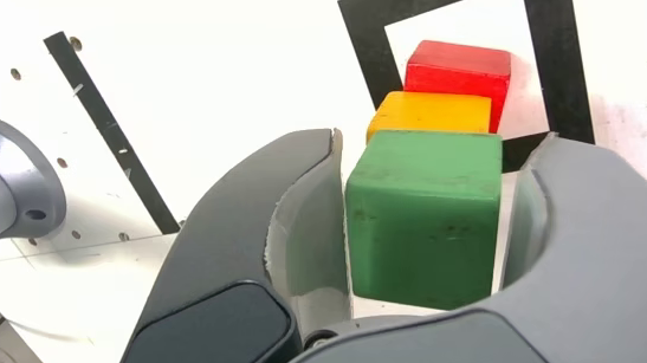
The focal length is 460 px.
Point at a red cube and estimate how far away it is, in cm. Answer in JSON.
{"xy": [440, 67], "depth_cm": 18.1}
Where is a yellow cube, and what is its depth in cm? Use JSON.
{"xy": [403, 111], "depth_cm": 17.2}
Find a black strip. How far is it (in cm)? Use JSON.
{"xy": [59, 46], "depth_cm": 28.4}
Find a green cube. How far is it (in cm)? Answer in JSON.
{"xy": [421, 201], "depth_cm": 10.4}
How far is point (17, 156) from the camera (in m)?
0.332
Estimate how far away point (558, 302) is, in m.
0.061
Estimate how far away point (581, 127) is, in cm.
21.3
